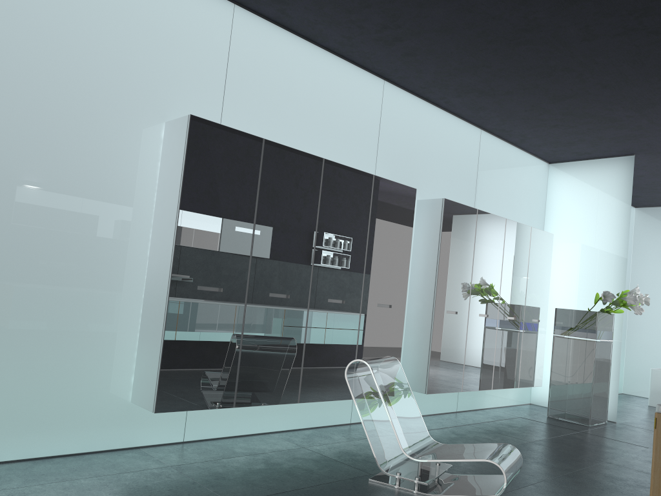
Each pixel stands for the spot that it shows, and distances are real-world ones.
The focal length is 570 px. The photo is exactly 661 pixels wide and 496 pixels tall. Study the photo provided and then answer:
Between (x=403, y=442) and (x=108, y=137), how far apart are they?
10.3 feet

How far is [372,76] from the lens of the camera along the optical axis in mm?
6211

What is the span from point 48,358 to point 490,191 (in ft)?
19.6

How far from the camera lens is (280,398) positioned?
4.93 m

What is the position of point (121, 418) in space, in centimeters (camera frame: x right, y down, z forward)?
(-160, 120, 437)

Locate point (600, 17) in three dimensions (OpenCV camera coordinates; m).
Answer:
(2.18, -1.96, 4.63)

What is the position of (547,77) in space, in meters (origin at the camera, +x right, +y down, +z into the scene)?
(2.22, -1.88, 5.87)

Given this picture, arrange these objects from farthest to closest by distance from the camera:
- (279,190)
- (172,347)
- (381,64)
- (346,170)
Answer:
(381,64)
(346,170)
(279,190)
(172,347)

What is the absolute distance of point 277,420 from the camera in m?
5.42

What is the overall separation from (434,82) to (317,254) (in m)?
2.54

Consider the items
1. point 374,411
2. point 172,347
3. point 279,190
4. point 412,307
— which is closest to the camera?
point 172,347

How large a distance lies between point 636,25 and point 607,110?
2.05 m

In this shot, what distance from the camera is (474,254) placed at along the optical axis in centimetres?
695

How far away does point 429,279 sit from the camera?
21.4ft

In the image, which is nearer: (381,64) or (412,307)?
(381,64)

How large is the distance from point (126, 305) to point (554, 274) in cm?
668

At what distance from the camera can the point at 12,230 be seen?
12.6 ft

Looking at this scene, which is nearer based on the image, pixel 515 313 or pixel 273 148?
pixel 273 148

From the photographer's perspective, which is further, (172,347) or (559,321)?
(559,321)

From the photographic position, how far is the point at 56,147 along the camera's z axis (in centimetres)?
401

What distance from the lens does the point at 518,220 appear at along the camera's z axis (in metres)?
8.44

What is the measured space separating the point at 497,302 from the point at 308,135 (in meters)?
3.42

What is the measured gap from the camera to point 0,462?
3807 mm
